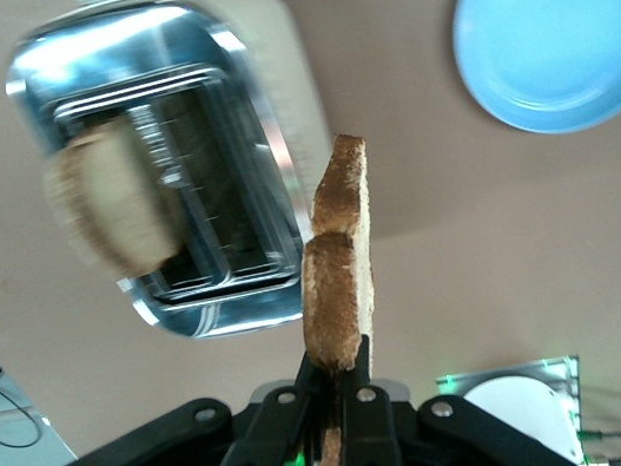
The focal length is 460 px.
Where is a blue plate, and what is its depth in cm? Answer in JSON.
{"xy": [569, 11], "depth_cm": 41.4}
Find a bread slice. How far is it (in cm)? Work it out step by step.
Location: (121, 217)
Endpoints: (72, 139), (157, 268)
Size in the image = √((157 - 72)² + (268 - 139)²) = 154 px
Actual size ≈ 9.7 cm
Distance = focal length · actual size / size in the image = 460 · 9.7 / 154 = 29.0 cm
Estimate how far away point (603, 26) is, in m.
0.419
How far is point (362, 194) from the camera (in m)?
0.168
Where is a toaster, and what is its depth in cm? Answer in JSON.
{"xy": [203, 65], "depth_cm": 26.5}
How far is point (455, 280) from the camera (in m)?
0.558
